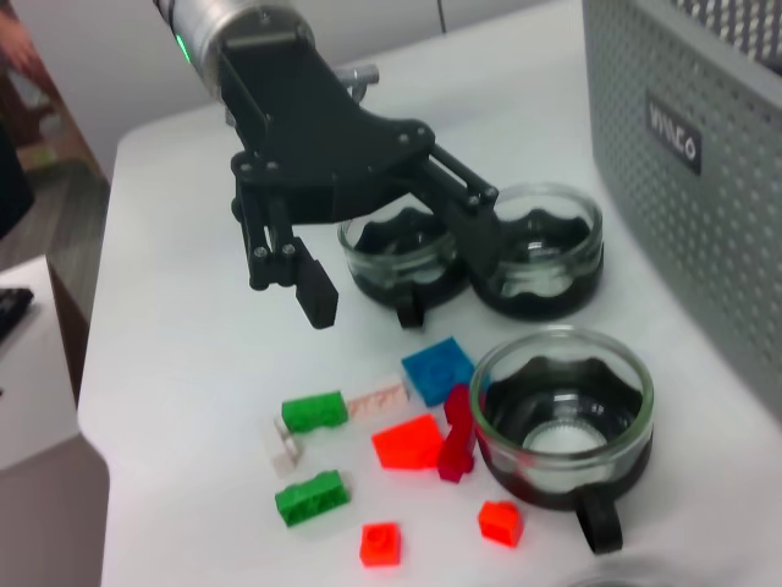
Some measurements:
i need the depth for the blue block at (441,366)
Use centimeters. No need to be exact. 39 cm
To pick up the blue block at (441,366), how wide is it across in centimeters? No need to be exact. 3 cm
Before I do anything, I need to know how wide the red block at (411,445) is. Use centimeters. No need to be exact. 2 cm
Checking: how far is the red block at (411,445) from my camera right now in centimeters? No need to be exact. 35 cm
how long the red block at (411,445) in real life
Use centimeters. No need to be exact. 3 cm
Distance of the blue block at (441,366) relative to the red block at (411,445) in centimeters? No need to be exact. 5 cm
